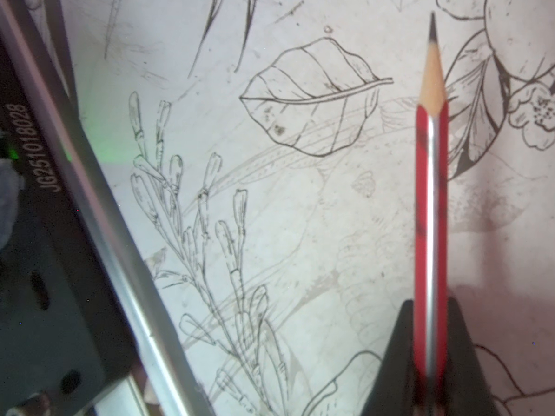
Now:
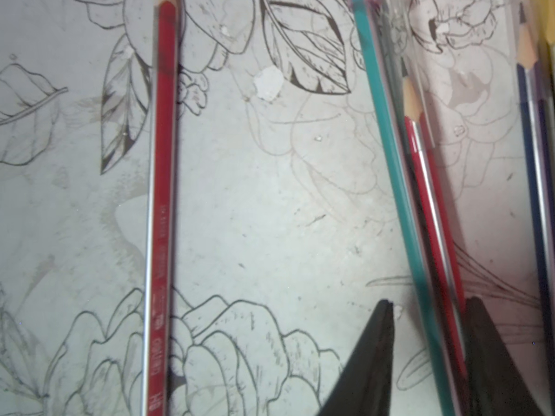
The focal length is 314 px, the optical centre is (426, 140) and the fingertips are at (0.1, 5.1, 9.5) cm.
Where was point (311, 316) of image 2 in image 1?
out of view
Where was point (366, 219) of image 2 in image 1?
out of view
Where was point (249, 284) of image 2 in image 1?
out of view
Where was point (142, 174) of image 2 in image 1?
[478, 206]
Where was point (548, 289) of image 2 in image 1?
out of view
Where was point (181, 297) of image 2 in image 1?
[509, 375]
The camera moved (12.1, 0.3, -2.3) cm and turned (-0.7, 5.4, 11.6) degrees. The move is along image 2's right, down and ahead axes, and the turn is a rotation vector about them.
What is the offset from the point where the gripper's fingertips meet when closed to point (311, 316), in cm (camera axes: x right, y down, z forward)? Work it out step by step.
Same point in image 1: out of view, so can't triangulate
Depth ≈ 11.2 cm
Right of the camera ≈ -4.1 cm
Down from the camera ≈ 5.9 cm
From the fingertips = (right, down, depth) - fingertips = (-4.1, 5.9, 11.2) - (0.1, 5.1, 9.5) = (-4.2, 0.8, 1.7) cm
Would the fingertips close on that exact spot? maybe
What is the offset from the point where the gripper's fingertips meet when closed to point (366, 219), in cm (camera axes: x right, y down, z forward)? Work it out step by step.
Same point in image 1: out of view, so can't triangulate
Depth ≈ 10.9 cm
Right of the camera = (x - centre x) · depth / focal length = (366 - 426) · 10.9 / 314 = -2.1 cm
Down from the camera = (y - centre y) · depth / focal length = (219 - 140) · 10.9 / 314 = 2.7 cm
From the fingertips = (right, down, depth) - fingertips = (-2.1, 2.7, 10.9) - (0.1, 5.1, 9.5) = (-2.2, -2.4, 1.4) cm
Would the fingertips close on that exact spot? no
